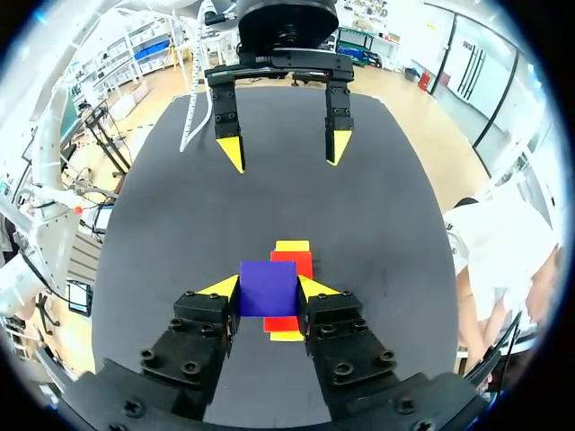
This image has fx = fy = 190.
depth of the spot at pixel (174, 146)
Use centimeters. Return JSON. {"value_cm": 36.1}
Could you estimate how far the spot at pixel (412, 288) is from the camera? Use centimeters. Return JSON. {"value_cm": 21.7}
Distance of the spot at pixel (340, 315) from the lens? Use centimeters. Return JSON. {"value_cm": 6.8}
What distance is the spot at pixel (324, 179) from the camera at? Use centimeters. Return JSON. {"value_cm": 31.4}
